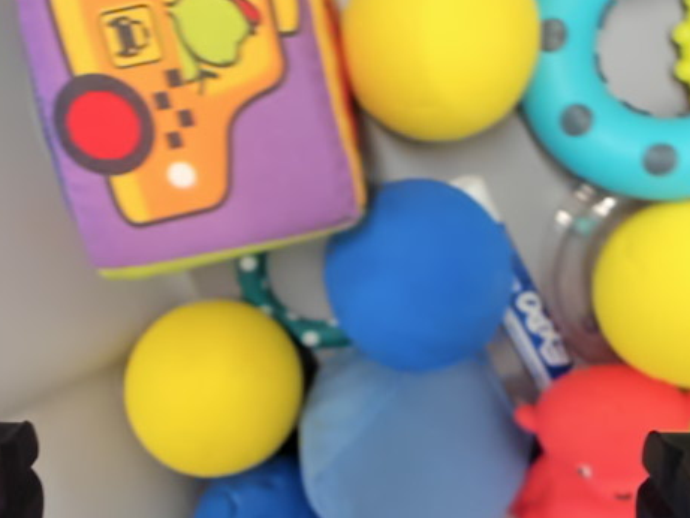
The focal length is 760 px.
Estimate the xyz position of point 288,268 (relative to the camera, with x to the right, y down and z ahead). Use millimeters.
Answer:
(-22, 4, 289)

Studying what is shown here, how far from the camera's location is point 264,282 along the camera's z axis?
28.6cm

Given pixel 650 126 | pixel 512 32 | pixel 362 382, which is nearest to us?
pixel 512 32

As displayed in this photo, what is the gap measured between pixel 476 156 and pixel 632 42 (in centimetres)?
6.5

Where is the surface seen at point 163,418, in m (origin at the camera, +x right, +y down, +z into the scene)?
(-0.058, 0.051, 0.246)

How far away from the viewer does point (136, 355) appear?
25.5cm

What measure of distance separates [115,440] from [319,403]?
0.239 ft

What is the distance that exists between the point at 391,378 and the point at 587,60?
0.398 ft

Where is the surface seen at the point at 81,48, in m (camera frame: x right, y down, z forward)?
(-0.065, -0.052, 0.188)

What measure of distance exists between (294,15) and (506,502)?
0.629 feet

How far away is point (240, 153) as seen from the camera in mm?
195

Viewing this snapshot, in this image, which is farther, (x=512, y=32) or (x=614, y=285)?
(x=614, y=285)

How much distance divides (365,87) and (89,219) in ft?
0.286

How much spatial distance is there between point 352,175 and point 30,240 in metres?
0.112

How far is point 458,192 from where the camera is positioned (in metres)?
0.235

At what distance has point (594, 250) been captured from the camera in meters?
0.272

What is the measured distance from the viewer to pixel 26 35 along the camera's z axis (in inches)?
7.45

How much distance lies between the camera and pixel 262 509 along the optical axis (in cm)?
26.1

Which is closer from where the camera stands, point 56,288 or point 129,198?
point 129,198

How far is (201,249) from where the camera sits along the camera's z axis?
20.5 cm

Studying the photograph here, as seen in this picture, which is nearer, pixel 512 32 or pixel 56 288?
pixel 512 32

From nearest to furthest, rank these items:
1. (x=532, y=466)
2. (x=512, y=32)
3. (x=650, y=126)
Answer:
(x=512, y=32)
(x=650, y=126)
(x=532, y=466)

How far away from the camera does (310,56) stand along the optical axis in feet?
0.620
